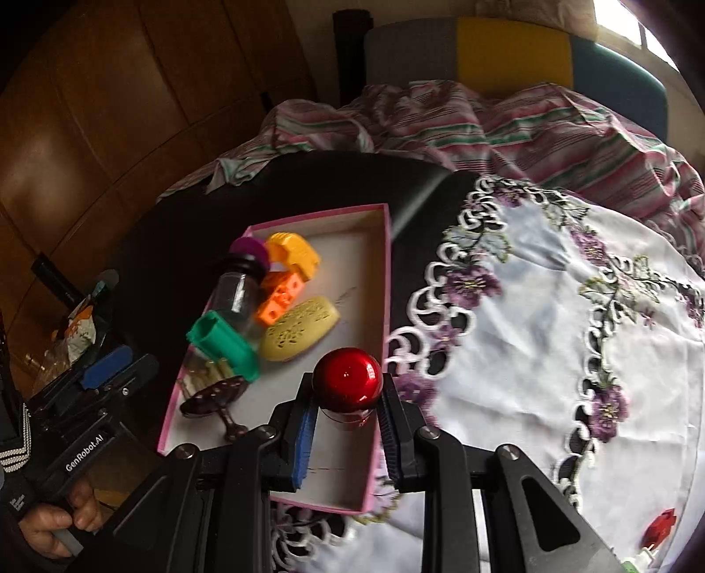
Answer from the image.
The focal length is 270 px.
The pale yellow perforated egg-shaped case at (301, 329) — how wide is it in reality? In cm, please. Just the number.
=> 3.7
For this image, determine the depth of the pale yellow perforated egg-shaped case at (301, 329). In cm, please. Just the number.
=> 22.2
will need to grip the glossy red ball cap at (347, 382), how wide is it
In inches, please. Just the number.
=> 1.1
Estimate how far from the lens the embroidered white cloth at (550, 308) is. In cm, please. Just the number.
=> 20.9
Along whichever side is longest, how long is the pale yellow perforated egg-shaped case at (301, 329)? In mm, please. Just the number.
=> 76
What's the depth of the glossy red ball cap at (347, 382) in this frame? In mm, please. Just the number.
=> 103
